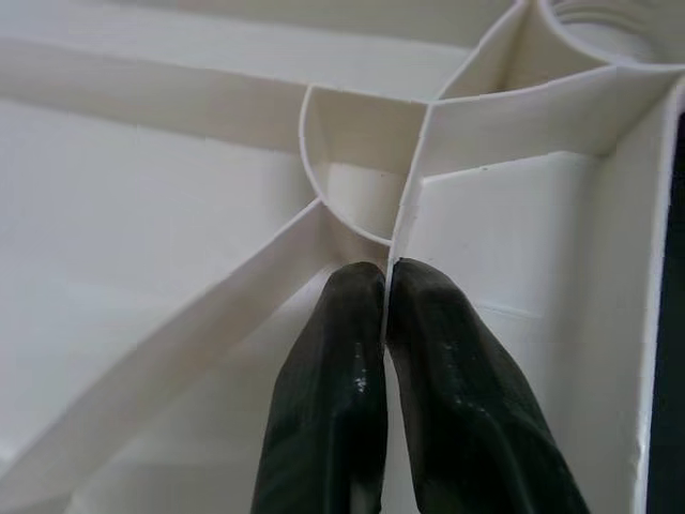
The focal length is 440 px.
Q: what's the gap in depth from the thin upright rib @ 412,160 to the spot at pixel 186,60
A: Roughly 2.5 cm
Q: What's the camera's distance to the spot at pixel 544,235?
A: Roughly 12.2 cm
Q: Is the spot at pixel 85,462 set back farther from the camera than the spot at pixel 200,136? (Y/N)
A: N
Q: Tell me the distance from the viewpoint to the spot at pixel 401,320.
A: Roughly 8.0 cm
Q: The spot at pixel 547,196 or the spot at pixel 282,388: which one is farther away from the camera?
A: The spot at pixel 547,196
